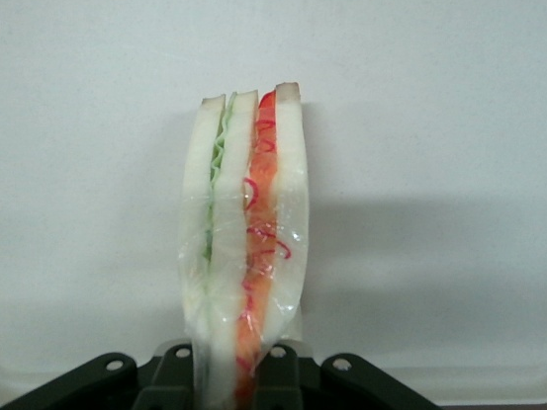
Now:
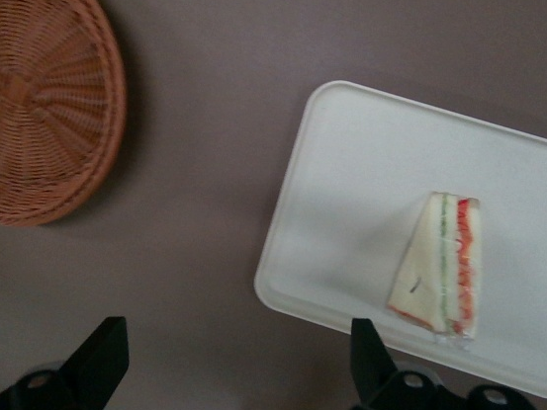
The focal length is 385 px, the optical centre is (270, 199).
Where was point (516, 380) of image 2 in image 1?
[483, 388]
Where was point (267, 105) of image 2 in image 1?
out of view
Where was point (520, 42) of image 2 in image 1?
out of view
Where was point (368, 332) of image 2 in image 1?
on the gripper
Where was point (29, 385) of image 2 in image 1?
on the gripper
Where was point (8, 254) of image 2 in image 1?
out of view
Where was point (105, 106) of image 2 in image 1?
out of view
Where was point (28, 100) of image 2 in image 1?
out of view
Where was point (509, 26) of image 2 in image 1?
out of view
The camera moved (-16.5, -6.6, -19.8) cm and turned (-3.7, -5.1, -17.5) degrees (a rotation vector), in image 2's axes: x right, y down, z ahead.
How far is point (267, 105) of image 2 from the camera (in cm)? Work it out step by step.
Same point in image 1: out of view, so can't triangulate
Estimated depth ≈ 40.9 cm
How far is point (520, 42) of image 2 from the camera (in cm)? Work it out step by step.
Same point in image 1: out of view, so can't triangulate
Estimated depth ≈ 36.5 cm
